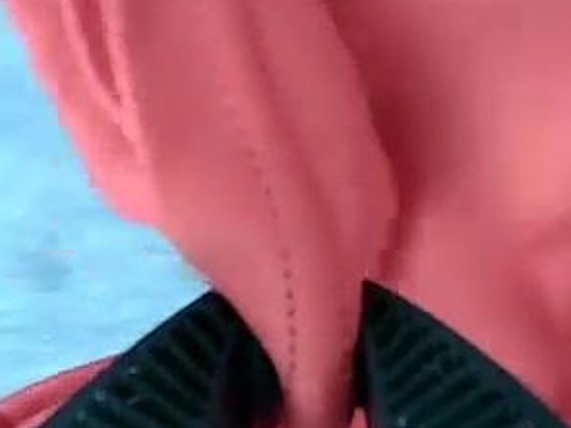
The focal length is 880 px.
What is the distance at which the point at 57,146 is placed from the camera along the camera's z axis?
0.185 m

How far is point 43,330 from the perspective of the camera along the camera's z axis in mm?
204

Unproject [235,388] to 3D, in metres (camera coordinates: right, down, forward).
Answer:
(-0.006, 0.021, 0.110)

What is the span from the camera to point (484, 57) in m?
0.162

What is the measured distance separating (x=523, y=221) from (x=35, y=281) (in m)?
0.106

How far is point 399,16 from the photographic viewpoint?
16.4 cm

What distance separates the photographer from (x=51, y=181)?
189 millimetres

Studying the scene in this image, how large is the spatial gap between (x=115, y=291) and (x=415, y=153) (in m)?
0.075

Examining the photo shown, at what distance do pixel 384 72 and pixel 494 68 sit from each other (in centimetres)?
2.1

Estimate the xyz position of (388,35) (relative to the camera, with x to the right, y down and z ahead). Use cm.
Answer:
(1.9, -3.4, 16.5)

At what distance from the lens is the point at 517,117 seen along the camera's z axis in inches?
6.41

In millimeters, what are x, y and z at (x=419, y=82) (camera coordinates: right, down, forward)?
(25, -25, 165)

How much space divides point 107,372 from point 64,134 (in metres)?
0.090

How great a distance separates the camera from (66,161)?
0.187 metres

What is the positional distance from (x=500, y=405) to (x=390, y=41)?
8.7 centimetres

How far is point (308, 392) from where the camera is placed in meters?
0.122

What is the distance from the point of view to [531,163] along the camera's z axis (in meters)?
0.164

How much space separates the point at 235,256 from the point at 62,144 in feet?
0.259
